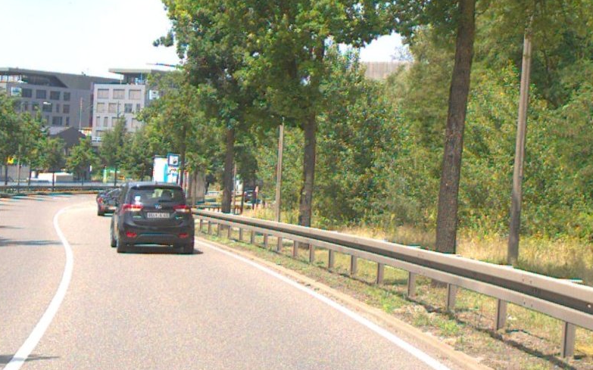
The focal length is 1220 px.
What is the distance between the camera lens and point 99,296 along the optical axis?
1662 cm

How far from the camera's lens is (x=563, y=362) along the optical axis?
410 inches

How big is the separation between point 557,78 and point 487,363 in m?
35.5

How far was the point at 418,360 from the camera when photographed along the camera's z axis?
10.9 m

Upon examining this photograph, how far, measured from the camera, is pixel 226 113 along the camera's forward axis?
39.7 m

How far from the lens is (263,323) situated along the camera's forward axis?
13.7m

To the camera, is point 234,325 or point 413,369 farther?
point 234,325

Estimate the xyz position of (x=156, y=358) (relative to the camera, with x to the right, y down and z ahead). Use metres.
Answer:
(-1.26, 1.48, 10.96)

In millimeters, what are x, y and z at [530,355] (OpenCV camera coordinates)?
(2066, 1434, 10893)

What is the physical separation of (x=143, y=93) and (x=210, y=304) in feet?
122

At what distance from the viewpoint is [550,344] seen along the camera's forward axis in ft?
38.3

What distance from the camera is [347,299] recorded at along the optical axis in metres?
16.3

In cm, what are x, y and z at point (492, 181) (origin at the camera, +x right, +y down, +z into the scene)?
(623, -11, 3911)

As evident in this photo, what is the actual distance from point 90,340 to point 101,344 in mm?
317

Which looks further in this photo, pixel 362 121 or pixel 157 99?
pixel 157 99

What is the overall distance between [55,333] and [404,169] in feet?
108

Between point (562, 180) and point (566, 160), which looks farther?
point (566, 160)

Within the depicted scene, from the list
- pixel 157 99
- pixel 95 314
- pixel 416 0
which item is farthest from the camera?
pixel 157 99

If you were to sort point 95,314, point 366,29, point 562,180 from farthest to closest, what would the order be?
point 562,180 > point 366,29 > point 95,314

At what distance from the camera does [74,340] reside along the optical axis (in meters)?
12.0

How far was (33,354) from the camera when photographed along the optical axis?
11.0 m

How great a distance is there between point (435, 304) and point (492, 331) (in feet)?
9.32

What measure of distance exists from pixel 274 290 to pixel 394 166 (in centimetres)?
2836
